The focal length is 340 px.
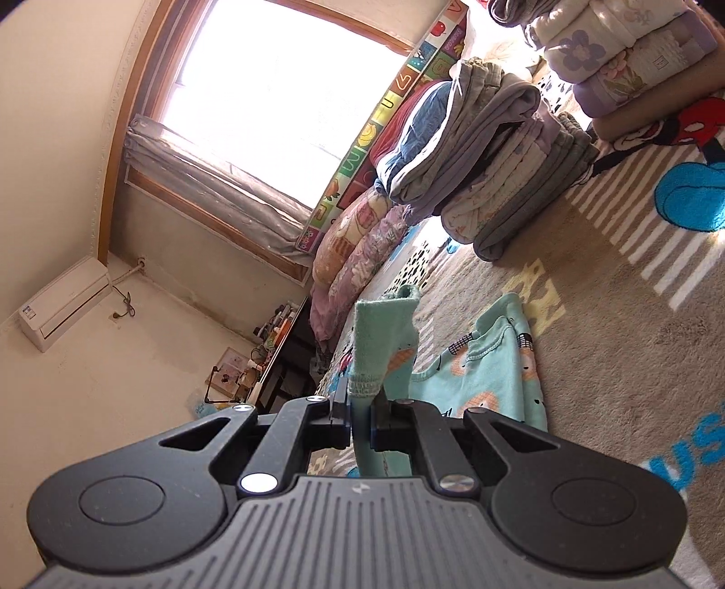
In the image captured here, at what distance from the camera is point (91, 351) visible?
174.1 centimetres

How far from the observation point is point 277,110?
1.626m

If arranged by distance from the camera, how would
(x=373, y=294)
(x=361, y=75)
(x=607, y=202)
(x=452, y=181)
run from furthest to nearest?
(x=361, y=75) → (x=373, y=294) → (x=452, y=181) → (x=607, y=202)

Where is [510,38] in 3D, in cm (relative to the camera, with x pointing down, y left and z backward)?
(-90.6, -51.7, -78.4)

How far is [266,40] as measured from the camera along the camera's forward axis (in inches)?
55.25

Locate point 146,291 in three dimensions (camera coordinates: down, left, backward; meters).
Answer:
(-0.115, 1.710, -2.344)

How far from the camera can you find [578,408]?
21.5 centimetres

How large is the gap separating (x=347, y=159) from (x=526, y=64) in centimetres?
109.5

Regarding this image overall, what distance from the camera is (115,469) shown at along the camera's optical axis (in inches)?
1.93

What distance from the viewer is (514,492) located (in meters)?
0.051

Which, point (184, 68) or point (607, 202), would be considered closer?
point (607, 202)

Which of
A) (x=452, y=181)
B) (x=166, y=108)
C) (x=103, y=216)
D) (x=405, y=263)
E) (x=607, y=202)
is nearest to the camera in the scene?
(x=607, y=202)

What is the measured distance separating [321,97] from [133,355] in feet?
6.617

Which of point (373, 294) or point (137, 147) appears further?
point (137, 147)

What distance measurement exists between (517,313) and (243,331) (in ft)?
8.087

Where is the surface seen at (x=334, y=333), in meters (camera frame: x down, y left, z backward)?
(0.140, 0.120, -1.696)

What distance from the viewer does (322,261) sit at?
5.410 ft

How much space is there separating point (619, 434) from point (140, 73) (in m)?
2.472

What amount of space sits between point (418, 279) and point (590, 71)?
24.73 inches

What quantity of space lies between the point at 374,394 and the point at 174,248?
102.78 inches

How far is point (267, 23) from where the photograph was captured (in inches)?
52.81

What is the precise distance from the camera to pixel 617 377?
192 mm

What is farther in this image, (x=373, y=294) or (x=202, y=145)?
(x=202, y=145)
